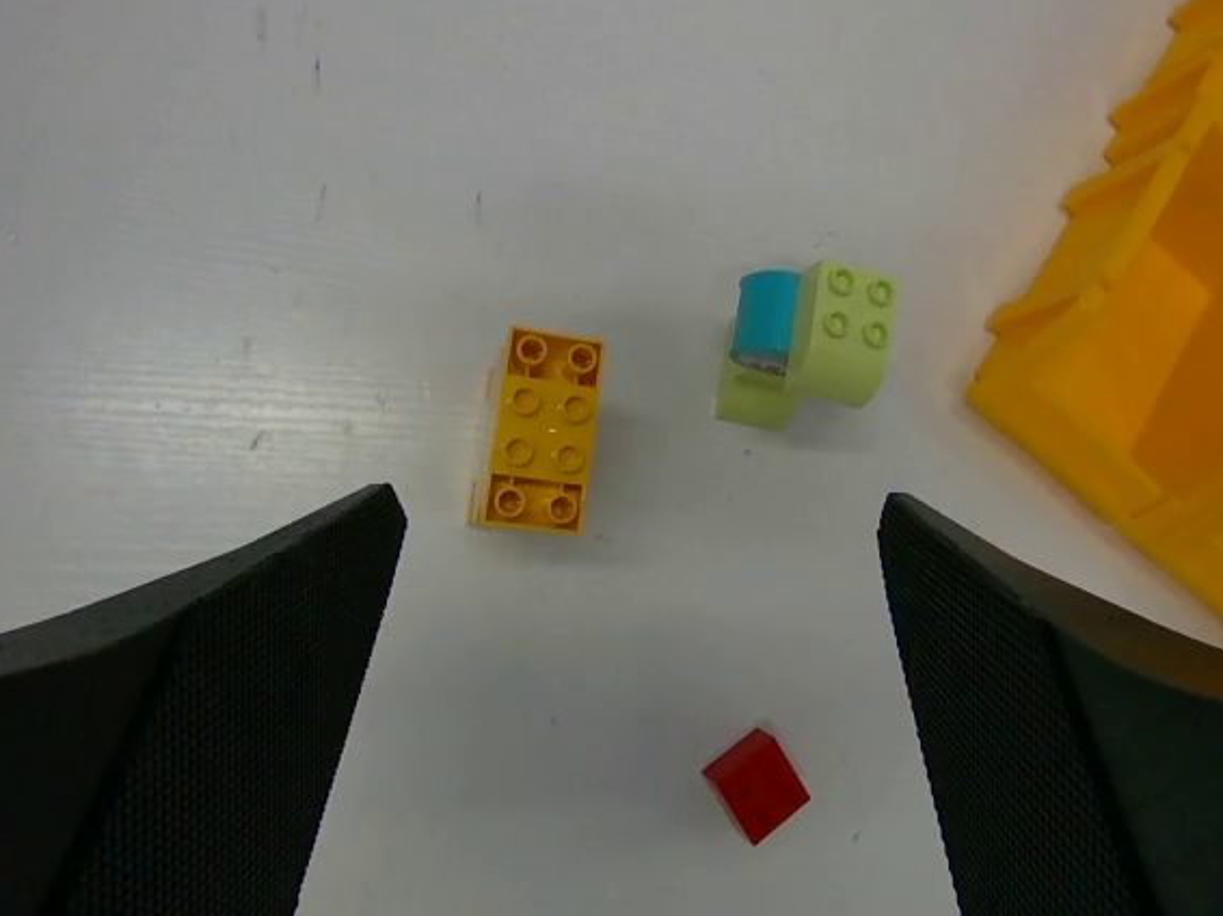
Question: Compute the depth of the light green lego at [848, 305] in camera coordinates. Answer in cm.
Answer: 30.7 cm.

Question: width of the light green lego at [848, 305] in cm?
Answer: 3.5 cm.

